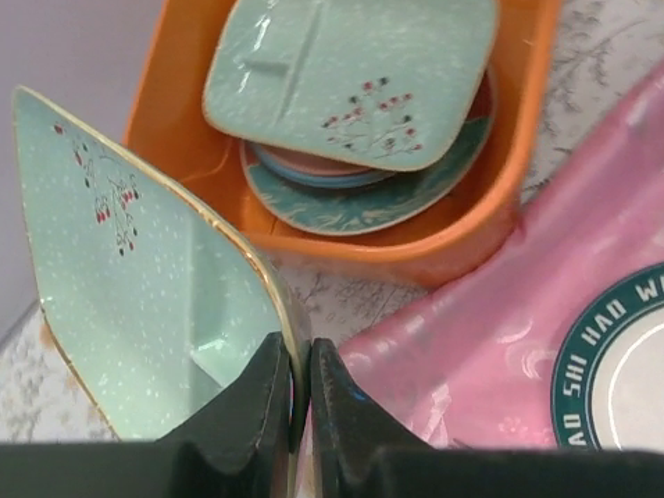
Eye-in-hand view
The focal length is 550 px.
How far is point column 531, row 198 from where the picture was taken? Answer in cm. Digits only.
43.7
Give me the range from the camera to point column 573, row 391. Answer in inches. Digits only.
14.7
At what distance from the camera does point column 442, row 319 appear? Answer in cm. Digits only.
39.4
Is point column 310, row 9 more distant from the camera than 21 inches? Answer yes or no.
no
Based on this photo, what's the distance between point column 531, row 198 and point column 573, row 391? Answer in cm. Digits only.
15.1
